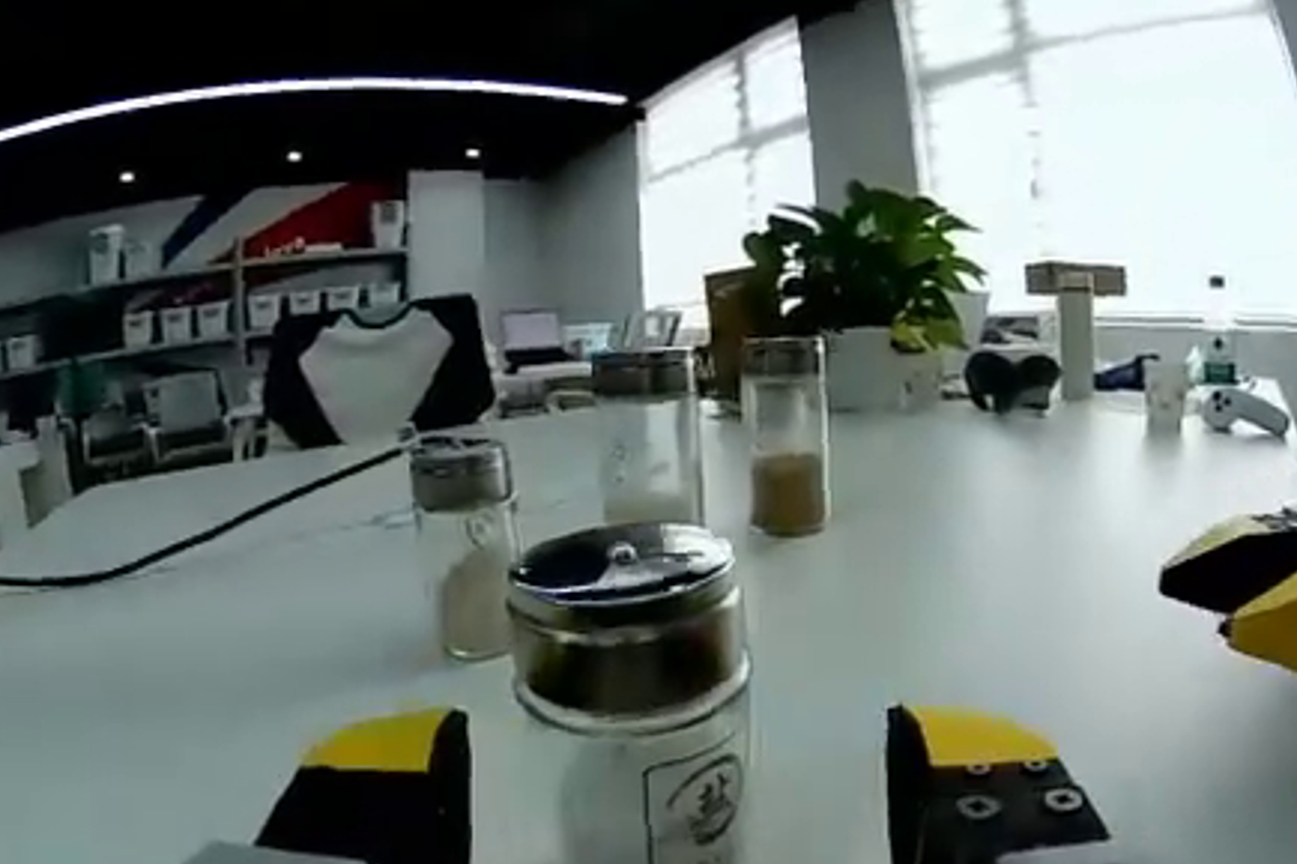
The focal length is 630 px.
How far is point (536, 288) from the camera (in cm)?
532.6
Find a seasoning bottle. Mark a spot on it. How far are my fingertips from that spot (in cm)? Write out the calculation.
Where the fingertips would meet: pixel (671, 681), depth ~ 12.4 cm
Seasoning bottle: pixel (787, 396), depth ~ 38.0 cm
Ahead = object depth - fingertip depth = 38.0 - 12.4 = 25.6 cm
Right of the fingertips ~ 6.6 cm
Down from the fingertips ~ -7.7 cm
Total distance = sqrt(ahead**2 + right**2 + down**2) = sqrt(25.6**2 + 6.6**2 + (-7.7)**2) = 27.5 cm
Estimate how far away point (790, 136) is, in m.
3.092
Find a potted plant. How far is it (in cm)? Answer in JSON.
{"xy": [865, 276], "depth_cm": 92.5}
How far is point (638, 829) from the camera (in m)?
0.101
